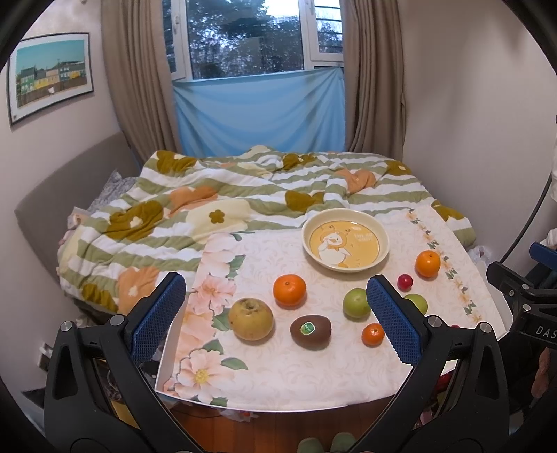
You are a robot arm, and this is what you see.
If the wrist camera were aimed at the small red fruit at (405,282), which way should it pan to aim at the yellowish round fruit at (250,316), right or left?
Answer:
left
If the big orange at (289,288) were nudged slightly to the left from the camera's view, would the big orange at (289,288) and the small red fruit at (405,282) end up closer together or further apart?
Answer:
further apart
